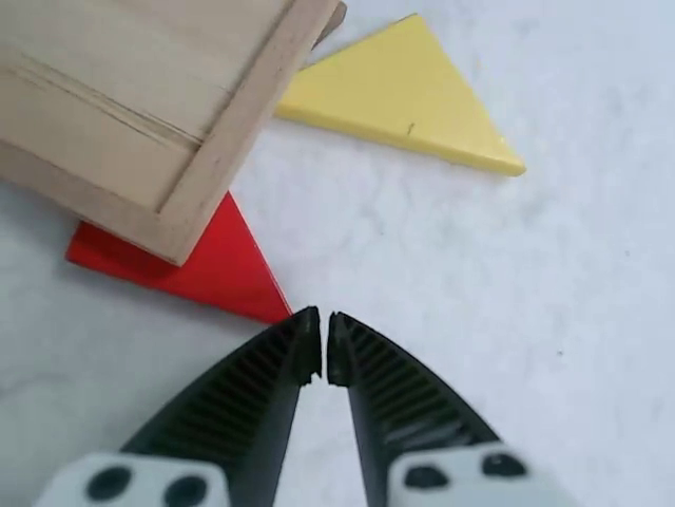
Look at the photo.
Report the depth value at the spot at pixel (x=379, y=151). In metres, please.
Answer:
The spot at pixel (x=379, y=151) appears at a camera distance of 0.155m.
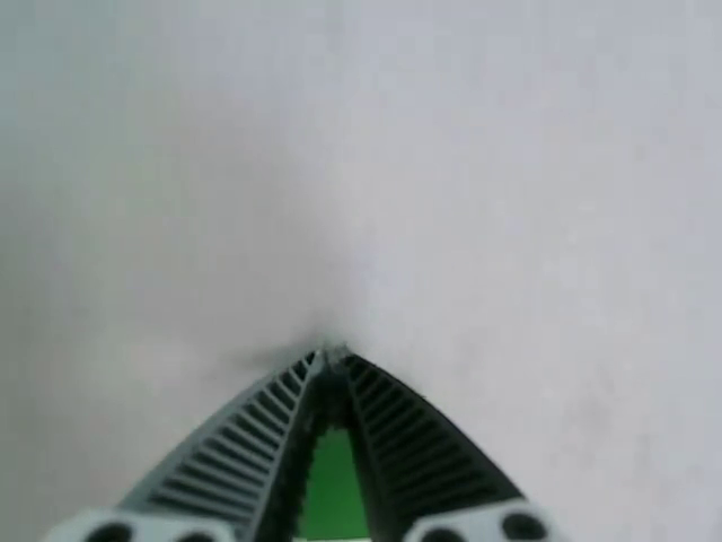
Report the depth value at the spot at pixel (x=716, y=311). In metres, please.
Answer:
The spot at pixel (x=716, y=311) appears at a camera distance of 0.130m.
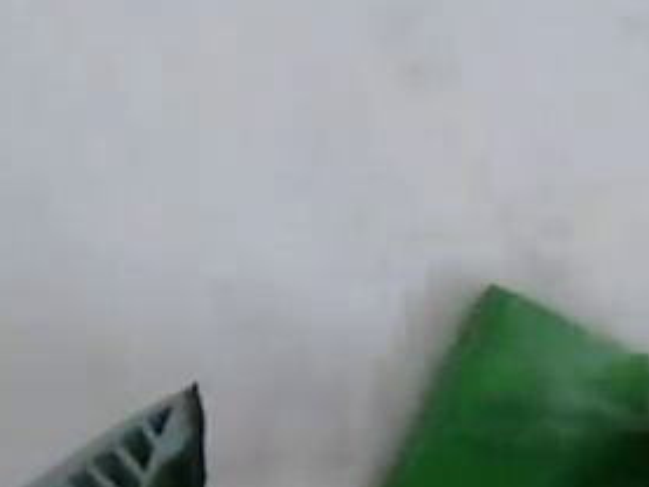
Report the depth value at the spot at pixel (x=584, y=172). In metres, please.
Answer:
The spot at pixel (x=584, y=172) appears at a camera distance of 0.128m.
